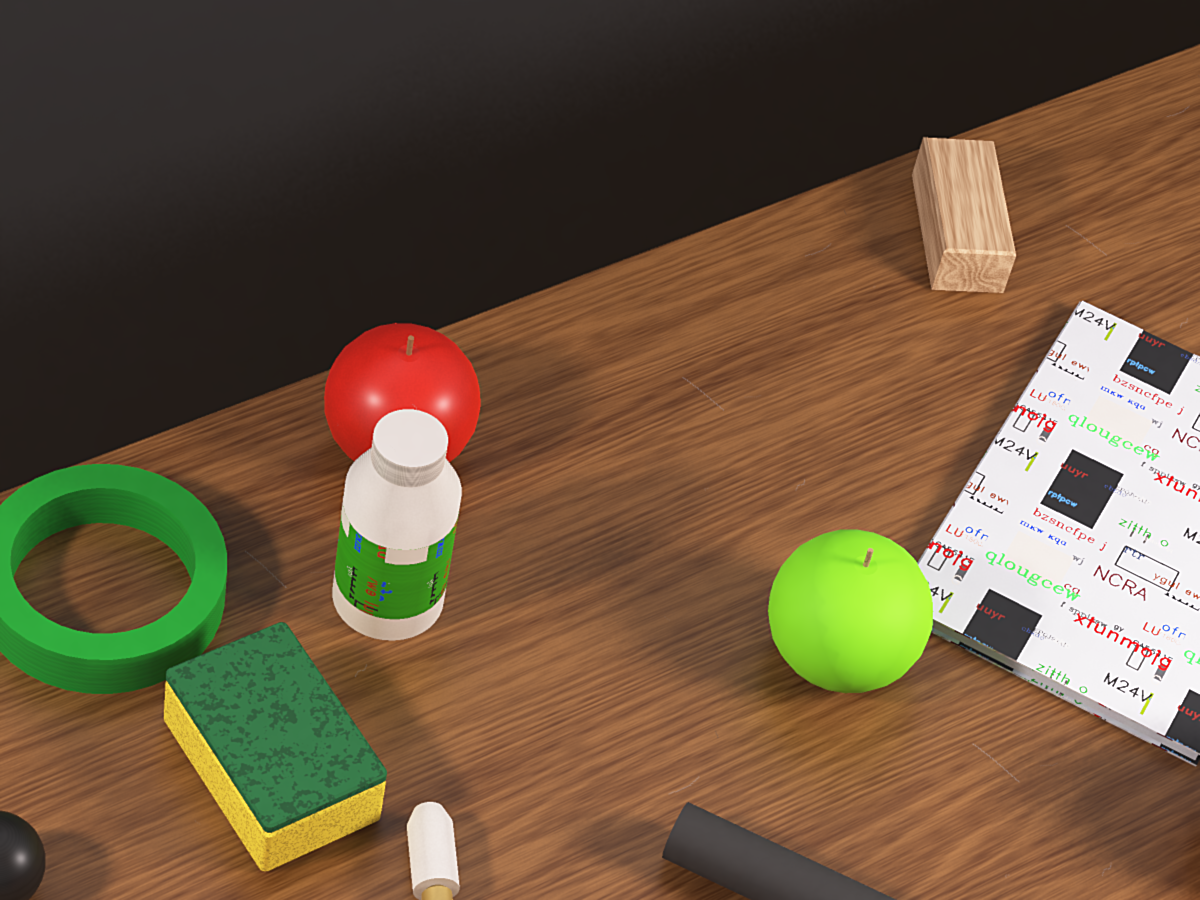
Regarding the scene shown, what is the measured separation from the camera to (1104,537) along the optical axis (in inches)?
56.31

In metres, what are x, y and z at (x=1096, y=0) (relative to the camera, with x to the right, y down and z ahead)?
(0.329, -0.298, 2.122)

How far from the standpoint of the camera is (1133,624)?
1401 millimetres

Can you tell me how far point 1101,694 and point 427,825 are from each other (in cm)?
30.4

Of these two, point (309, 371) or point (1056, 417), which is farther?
point (309, 371)

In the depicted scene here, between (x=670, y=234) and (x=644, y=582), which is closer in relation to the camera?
(x=644, y=582)

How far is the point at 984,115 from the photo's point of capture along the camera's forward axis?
2.15 metres

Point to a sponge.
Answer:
[274, 745]

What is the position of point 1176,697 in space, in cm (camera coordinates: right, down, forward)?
(24.8, 10.6, 137.8)

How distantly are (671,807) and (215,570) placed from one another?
213mm

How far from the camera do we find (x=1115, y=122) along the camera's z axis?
1.62 m

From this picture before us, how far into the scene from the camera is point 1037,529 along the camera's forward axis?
4.684ft

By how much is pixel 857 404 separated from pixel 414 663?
0.26 meters

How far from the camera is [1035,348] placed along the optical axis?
59.48 inches

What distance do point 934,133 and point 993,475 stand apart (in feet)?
2.37

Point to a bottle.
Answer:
(397, 529)

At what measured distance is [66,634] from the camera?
4.271ft

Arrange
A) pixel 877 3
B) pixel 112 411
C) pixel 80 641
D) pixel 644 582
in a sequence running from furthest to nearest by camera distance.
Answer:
pixel 877 3 → pixel 112 411 → pixel 644 582 → pixel 80 641

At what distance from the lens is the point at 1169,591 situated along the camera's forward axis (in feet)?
4.64
